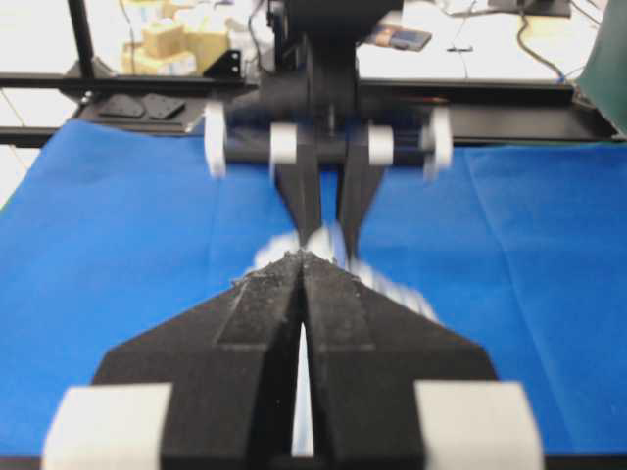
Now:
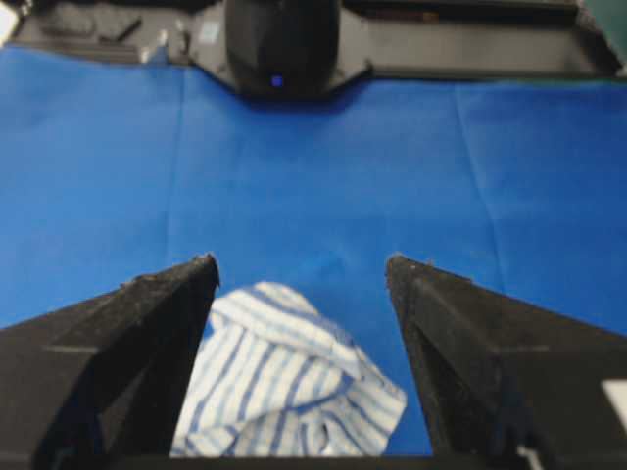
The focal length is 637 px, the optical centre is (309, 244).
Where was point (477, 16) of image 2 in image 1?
[483, 97]
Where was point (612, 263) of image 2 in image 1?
[620, 287]
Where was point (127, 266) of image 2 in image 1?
[174, 290]
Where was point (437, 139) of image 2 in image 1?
[451, 190]
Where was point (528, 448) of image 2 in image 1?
on the gripper
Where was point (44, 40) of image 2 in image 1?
[101, 120]
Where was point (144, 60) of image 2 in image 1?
[188, 131]
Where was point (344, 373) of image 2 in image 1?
hidden
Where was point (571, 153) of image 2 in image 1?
[575, 200]
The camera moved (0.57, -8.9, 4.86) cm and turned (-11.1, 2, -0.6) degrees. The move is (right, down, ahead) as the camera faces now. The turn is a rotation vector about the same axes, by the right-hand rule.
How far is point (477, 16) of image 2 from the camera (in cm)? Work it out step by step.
In image 1: (483, 97)
Lens distortion: small
Corrected for the turn = (483, 97) rotated by (11.1, -2, 0.6) degrees = (472, -37)
Parallax in y = -37 - 16 = -53 px
Pixels from centre = -37 - 244 = -281 px
Depth = (focal length * move down - pixels from centre * move ahead) / parallax = (637 * (-8.9) - (-281) * 4.86) / (-53) = (-5669.3 - (-1365.66)) / (-53) = -4303.64 / (-53) = 81.2 cm
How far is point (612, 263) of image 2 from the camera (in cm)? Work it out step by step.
In image 1: (620, 287)
Lens distortion: small
Corrected for the turn = (620, 287) rotated by (11.1, -2, 0.6) degrees = (595, 167)
Parallax in y = 167 - 263 = -96 px
Pixels from centre = 167 - 244 = -77 px
Depth = (focal length * move down - pixels from centre * move ahead) / parallax = (637 * (-8.9) - (-77) * 4.86) / (-96) = (-5669.3 - (-374.22)) / (-96) = -5295.08 / (-96) = 55.2 cm
